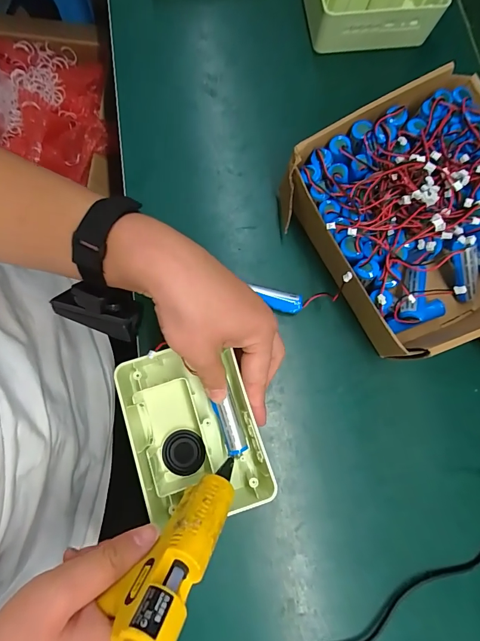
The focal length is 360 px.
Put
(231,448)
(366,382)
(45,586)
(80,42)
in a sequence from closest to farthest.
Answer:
(45,586) < (231,448) < (366,382) < (80,42)

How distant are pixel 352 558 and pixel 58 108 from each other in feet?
3.15

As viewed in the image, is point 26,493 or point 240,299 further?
point 26,493

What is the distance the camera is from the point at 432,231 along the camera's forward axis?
30.3 cm

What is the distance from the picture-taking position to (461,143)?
32.7 centimetres

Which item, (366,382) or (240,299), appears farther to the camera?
(366,382)

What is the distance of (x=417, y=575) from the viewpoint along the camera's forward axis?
1.109ft

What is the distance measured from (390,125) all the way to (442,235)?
116 millimetres

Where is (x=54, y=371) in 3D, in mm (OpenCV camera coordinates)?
(-196, 52, 364)

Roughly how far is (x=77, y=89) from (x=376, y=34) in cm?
70.0

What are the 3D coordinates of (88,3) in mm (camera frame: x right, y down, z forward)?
(-409, -848, 897)

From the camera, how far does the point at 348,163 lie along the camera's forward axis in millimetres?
327

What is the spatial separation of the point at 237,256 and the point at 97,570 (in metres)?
0.29

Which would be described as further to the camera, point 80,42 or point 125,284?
point 80,42

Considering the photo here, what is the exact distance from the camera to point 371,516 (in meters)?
0.34

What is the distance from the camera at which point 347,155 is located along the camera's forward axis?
0.33 metres

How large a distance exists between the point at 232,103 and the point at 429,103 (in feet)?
0.67

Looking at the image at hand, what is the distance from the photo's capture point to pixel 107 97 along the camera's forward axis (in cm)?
85.9

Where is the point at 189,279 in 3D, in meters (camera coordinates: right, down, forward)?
(-0.035, -0.028, 0.240)

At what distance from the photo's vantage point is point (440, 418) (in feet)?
1.20

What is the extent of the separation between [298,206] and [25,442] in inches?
13.27

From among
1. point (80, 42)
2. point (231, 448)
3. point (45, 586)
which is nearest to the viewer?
point (45, 586)

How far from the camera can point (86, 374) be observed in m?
0.41
